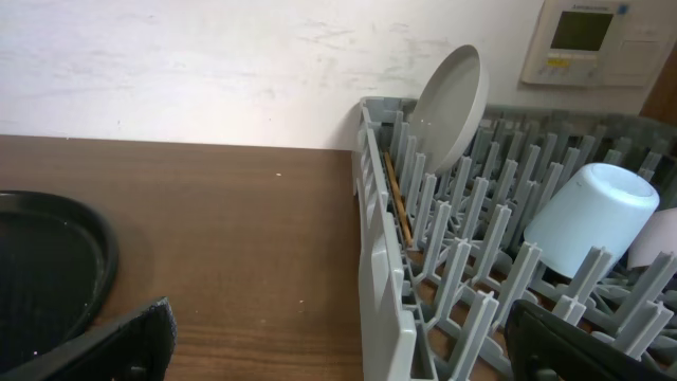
Query: The small panel at (587, 41) is how far from the spot at pixel (546, 246), in cm?
Result: The distance of the spot at pixel (546, 246) from the small panel at (587, 41) is about 41.0 cm.
Query: Can you tell how far the small panel at (587, 41) is from the camera, in cm?
Result: The depth of the small panel at (587, 41) is 52.7 cm.
Query: Depth estimate for the spot at pixel (327, 253), please. Report lengths in cm.
Result: The distance between the lens and the spot at pixel (327, 253) is 37.6 cm.
